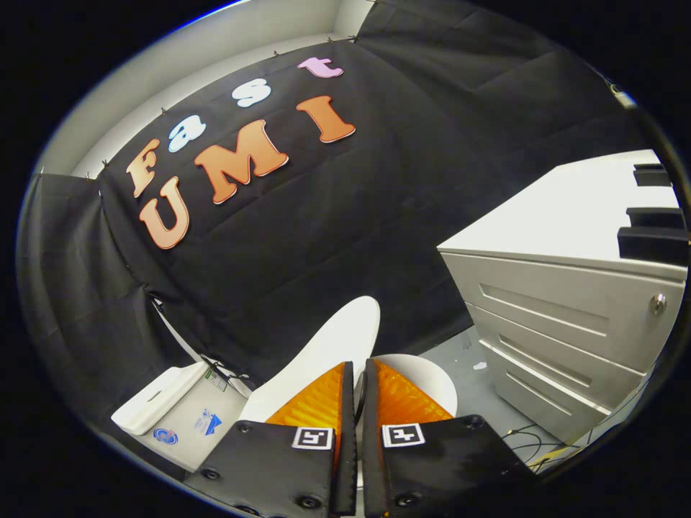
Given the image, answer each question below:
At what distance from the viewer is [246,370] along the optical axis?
1188mm

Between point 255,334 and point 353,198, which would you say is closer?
point 353,198

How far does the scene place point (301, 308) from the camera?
1.077 m

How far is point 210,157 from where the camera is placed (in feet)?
2.954

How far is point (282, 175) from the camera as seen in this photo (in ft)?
3.073

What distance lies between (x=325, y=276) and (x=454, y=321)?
72.0 centimetres

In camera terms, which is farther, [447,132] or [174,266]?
[174,266]

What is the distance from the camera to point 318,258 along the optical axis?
3.354 feet

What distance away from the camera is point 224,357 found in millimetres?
1166

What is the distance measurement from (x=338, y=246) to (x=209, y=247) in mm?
621

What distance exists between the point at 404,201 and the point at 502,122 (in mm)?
680

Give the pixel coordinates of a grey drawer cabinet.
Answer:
(560,316)

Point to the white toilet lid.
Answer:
(333,342)

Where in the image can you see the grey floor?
(466, 360)

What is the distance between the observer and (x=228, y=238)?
38.87 inches

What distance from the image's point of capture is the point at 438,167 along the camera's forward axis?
3.098 feet

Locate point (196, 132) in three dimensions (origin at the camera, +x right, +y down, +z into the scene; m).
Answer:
(-0.800, -0.774, 0.885)

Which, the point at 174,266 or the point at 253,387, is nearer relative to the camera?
the point at 174,266

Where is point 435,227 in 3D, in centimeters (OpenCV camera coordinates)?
(40.2, -16.5, 100.3)

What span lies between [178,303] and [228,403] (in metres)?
0.952
